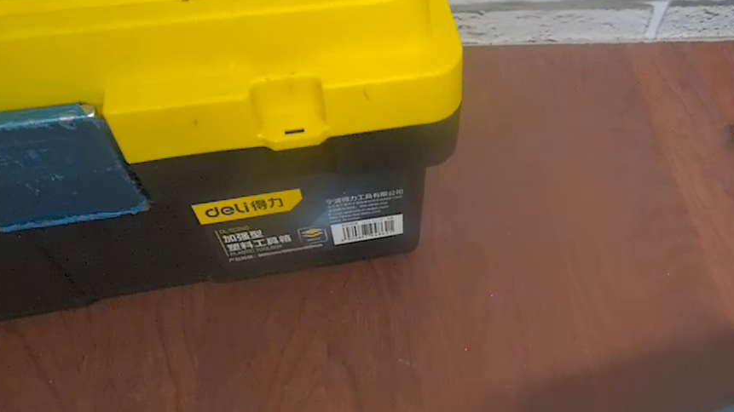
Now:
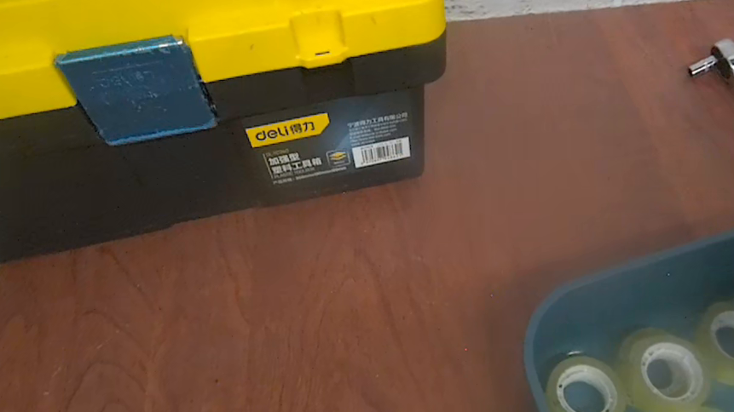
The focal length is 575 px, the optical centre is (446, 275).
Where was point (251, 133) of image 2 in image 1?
[199, 209]
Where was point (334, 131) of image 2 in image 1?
[308, 207]
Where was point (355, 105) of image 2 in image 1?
[336, 182]
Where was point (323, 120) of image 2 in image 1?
[294, 196]
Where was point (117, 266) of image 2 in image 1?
[24, 353]
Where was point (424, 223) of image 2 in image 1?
[415, 314]
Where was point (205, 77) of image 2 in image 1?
[130, 157]
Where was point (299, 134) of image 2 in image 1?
[263, 211]
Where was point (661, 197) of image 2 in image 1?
[701, 294]
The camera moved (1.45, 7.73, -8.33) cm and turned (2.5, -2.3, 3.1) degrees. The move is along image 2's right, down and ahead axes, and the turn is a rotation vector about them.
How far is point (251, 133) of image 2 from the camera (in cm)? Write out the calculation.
Match in image 1: (199, 209)
Lens distortion: small, but non-square pixels can throw off triangulation
Depth: about 38.4 cm
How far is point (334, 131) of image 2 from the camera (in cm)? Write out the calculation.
Match in image 1: (308, 207)
Lens distortion: small, but non-square pixels can throw off triangulation
Depth: about 40.0 cm
